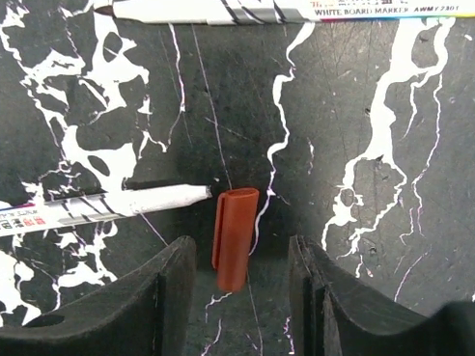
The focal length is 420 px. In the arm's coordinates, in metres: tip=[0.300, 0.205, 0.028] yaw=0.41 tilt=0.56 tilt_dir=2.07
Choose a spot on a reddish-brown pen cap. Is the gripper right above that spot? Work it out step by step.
Reddish-brown pen cap: at (238, 199)
Where the gripper would land: (243, 233)
Offset right in the picture ≈ -0.001 m
Offset up in the picture ≈ 0.013 m
Picture right, in the arm's axes = (cos(yaw), sin(yaw)) = (cos(0.41), sin(0.41)) = (0.917, 0.399)
Picture up, in the arm's axes = (-sin(yaw), cos(yaw)) = (-0.399, 0.917)
Move = offset right × picture right + offset up × picture up = -0.001 × (0.917, 0.399) + 0.013 × (-0.399, 0.917) = (-0.006, 0.012) m
New position = tip + move = (0.300, 0.205) + (-0.006, 0.012) = (0.294, 0.217) m
Length of the move = √((-0.006)² + 0.012²) = 0.013 m
Lined up (within 0.02 m)? 0.013 < 0.02, so yes
